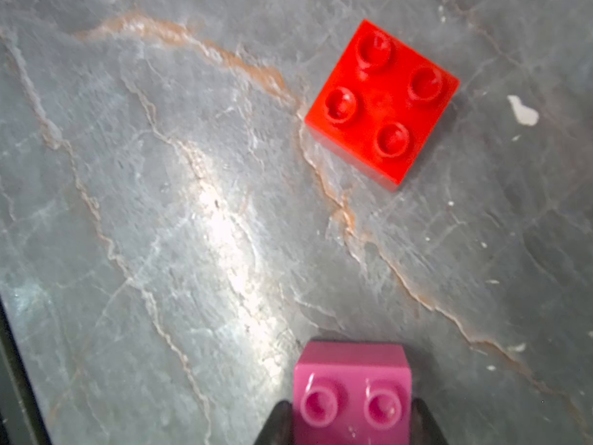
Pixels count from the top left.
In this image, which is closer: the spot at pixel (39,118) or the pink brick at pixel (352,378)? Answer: The pink brick at pixel (352,378)
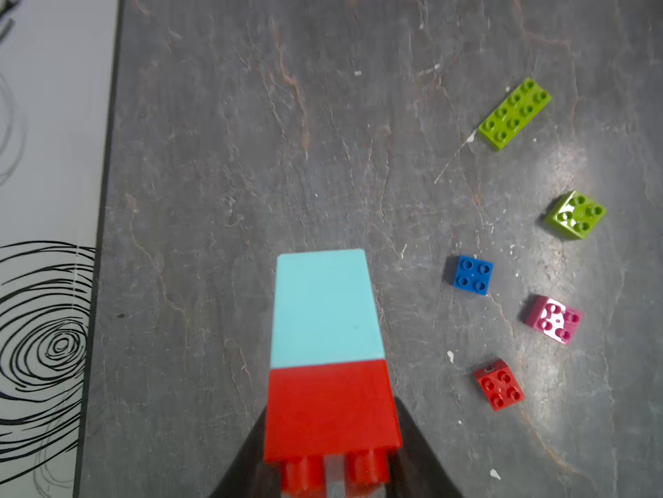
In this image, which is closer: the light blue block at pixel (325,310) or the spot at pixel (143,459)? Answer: The light blue block at pixel (325,310)
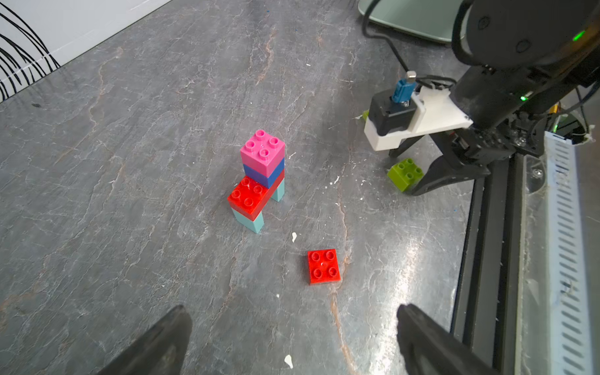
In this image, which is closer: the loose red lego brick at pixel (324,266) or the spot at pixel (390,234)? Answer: The loose red lego brick at pixel (324,266)
